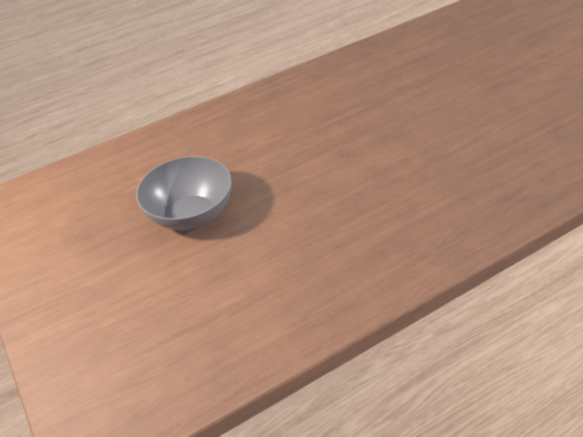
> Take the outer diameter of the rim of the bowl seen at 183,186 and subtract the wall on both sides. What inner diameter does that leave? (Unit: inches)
4.8
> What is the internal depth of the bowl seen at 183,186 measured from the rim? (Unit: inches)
1.8
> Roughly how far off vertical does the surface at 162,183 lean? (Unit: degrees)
31
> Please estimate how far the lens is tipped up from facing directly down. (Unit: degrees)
46
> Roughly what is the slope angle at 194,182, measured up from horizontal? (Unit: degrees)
48
